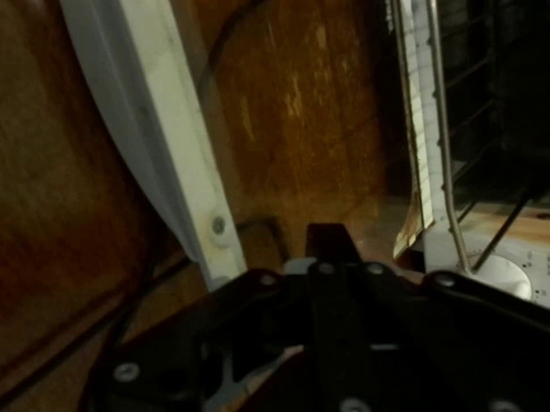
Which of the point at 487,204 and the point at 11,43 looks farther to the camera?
the point at 487,204

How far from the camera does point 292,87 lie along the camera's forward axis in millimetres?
213

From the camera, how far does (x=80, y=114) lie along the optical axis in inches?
5.49

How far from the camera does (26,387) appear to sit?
13.6cm

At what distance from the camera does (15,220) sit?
129 mm

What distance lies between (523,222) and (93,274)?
0.213 m

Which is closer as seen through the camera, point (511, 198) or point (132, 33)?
point (132, 33)

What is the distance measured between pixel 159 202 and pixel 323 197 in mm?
121

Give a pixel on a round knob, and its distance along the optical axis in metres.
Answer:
(513, 280), 0.233 metres

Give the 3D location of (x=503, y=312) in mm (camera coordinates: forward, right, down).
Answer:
(110, 57, 27)

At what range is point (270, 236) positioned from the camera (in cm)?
21.3

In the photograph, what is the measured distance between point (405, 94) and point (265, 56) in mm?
88

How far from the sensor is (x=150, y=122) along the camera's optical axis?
0.121 meters

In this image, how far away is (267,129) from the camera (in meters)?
0.204

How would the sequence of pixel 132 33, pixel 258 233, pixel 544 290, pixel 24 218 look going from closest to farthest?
pixel 132 33, pixel 24 218, pixel 258 233, pixel 544 290

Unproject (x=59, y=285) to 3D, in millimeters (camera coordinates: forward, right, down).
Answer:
(140, -74, 28)

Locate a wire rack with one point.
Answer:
(442, 114)

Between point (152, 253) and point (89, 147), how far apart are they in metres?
0.048

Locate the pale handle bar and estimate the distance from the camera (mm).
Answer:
(176, 149), 121 mm

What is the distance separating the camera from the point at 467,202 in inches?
9.79
